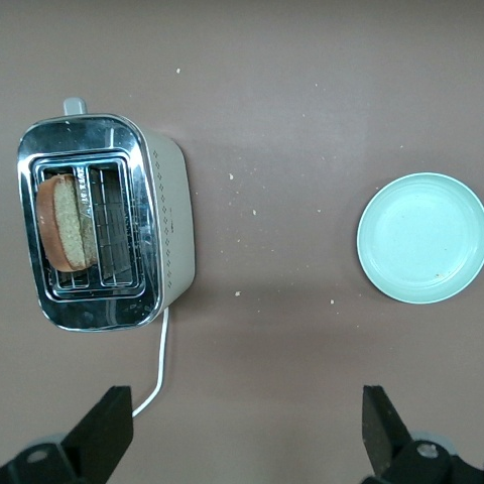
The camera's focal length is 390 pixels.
If x were measured rightward from the left edge, which of the toaster and the image centre would have the higher x, the object or the centre?
(A) the centre
(B) the object
(A) the centre
If the toaster were removed, would the number of items to the right of the gripper, from the camera's view, go down?
(A) no
(B) yes
(A) no
